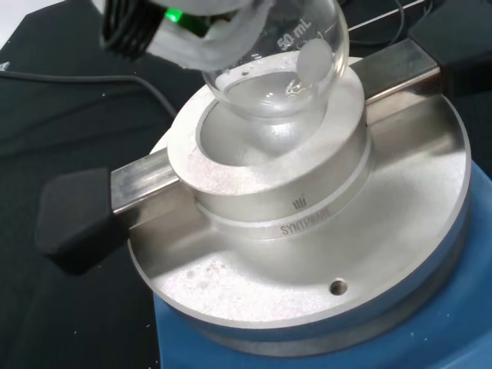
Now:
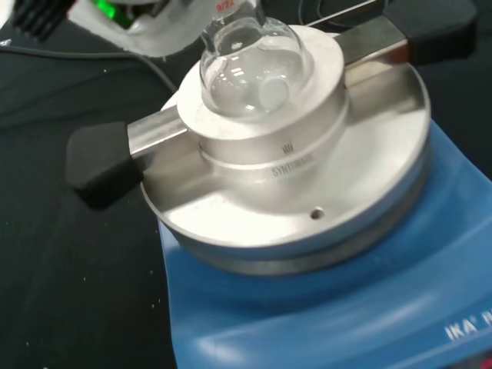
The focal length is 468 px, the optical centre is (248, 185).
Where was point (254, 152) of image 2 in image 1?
[258, 208]
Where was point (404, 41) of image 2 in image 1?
[436, 69]
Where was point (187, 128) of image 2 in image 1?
[178, 178]
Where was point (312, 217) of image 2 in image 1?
[332, 290]
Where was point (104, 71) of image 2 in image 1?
[103, 95]
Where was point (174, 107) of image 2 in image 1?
[165, 150]
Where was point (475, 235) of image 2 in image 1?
out of view
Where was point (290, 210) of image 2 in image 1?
[304, 280]
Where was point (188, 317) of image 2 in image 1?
out of view
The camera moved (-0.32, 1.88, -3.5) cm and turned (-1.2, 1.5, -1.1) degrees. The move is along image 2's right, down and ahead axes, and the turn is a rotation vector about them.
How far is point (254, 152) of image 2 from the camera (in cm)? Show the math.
In image 1: (258, 208)
Lens distortion: small
Corrected for the turn = (258, 208) rotated by (1.2, -1.5, 1.1) degrees = (245, 198)
Disparity in y = 198 − 152 = 46 px
Pixels from centre = 198 − 185 = 13 px
Depth = (focal length × move down − pixels from centre × move ahead) / disparity = (468 × 1.88 − 13 × (-3.5)) / 46 = (879.84 − (-45.5)) / 46 = 925.34 / 46 = 20.1 cm
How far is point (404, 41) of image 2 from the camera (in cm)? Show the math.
In image 1: (436, 69)
Lens distortion: small
Corrected for the turn = (436, 69) rotated by (1.2, -1.5, 1.1) degrees = (425, 63)
Disparity in y = 63 − 41 = 22 px
Pixels from centre = 63 − 185 = -122 px
Depth = (focal length × move down − pixels from centre × move ahead) / disparity = (468 × 1.88 − (-122) × (-3.5)) / 22 = (879.84 − 427) / 22 = 452.84 / 22 = 20.6 cm
